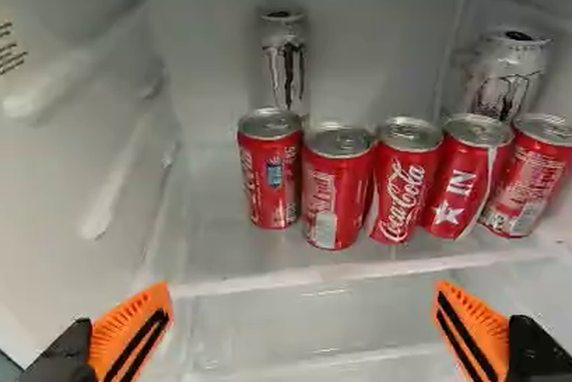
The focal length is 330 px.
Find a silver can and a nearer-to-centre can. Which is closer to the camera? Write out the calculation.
Silver can: at (504, 76), depth ≈ 28.6 cm
Nearer-to-centre can: at (336, 156), depth ≈ 24.6 cm
Compare the depths: 24.6 < 28.6
Closer to the camera: nearer-to-centre can
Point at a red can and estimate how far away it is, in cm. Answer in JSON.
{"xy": [547, 149], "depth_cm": 25.5}
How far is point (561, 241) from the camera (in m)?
0.309
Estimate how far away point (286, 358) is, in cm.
40.4
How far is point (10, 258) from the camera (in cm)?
15.1
